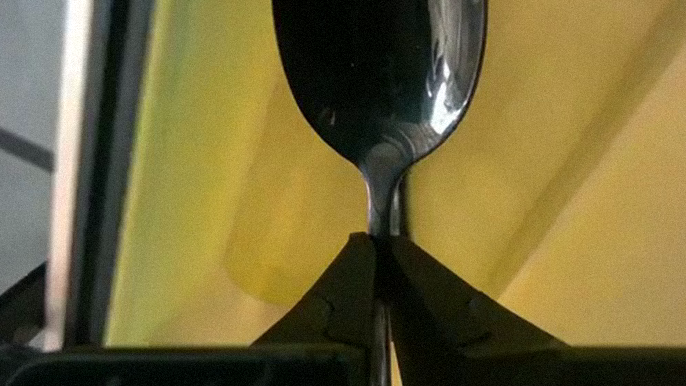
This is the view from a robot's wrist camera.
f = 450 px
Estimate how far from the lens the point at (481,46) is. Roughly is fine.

8cm.

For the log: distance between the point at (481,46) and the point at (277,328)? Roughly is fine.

6cm.

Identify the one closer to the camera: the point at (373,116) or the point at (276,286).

The point at (373,116).

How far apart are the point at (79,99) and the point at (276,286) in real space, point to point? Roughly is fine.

11cm.

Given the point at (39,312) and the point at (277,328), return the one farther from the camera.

The point at (39,312).

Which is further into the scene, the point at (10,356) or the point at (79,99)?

The point at (10,356).

